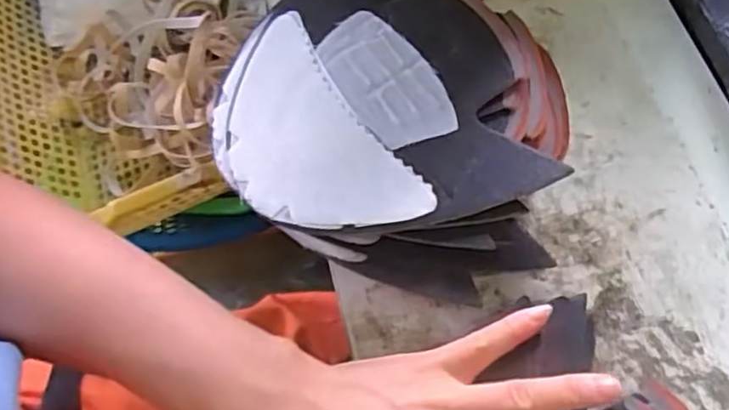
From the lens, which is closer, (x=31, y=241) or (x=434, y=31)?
(x=31, y=241)

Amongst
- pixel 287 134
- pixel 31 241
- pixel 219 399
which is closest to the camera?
pixel 219 399

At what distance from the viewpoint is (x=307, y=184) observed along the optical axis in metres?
0.37

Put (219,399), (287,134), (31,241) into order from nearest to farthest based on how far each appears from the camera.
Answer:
1. (219,399)
2. (31,241)
3. (287,134)

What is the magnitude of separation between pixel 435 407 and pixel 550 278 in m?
0.11

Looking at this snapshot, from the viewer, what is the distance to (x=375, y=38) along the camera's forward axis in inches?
15.32

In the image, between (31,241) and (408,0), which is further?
(408,0)

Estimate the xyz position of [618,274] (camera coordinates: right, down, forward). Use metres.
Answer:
(0.140, 0.037, 0.371)

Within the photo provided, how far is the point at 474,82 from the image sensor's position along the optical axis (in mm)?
376

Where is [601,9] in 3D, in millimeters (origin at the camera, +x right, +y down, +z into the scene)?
(159, -131, 429)

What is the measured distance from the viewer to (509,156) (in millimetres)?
357

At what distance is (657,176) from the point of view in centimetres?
38.5

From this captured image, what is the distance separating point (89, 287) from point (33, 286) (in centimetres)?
2.7

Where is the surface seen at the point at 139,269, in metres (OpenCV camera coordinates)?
(-0.109, 0.029, 0.345)

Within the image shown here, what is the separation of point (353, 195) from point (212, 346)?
100 millimetres

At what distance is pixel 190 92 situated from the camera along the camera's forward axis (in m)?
0.69

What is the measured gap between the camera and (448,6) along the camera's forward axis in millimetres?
398

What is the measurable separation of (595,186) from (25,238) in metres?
0.30

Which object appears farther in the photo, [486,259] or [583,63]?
[583,63]

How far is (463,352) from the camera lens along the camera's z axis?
33.1 cm

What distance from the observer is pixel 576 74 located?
414mm

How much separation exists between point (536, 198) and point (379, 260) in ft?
0.33

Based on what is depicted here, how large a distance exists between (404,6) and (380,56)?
40 millimetres
